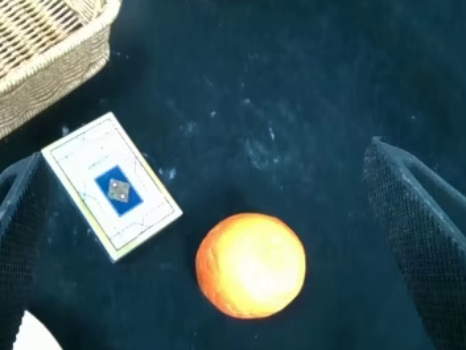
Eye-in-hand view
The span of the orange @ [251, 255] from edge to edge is 0.070 metres.
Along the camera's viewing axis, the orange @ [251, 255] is 0.262 metres out.
